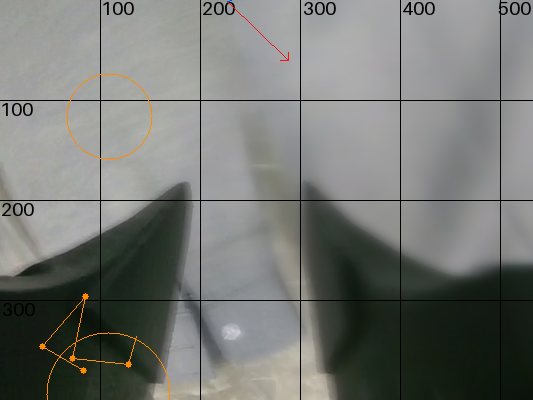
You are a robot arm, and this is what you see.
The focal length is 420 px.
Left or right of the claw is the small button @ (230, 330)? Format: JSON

{"estimate": "left"}

